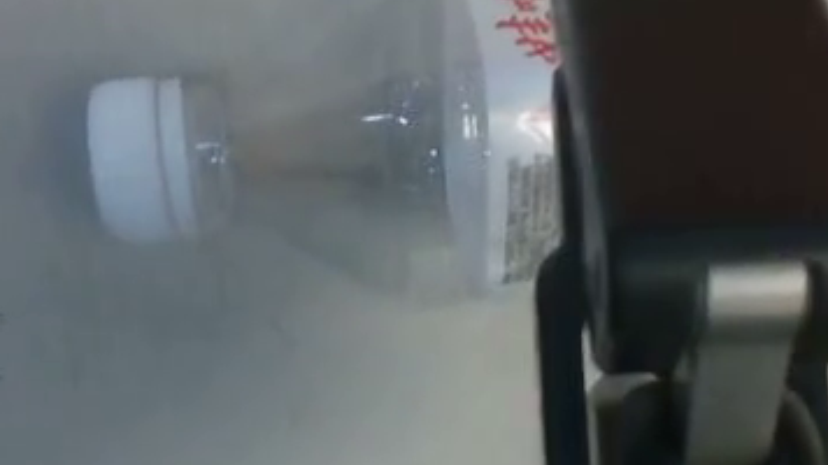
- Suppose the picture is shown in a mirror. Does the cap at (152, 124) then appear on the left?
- No
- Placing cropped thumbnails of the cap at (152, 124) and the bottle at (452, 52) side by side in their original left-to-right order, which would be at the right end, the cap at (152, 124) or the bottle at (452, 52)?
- The bottle
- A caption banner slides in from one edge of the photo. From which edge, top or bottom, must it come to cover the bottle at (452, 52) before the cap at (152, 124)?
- Top
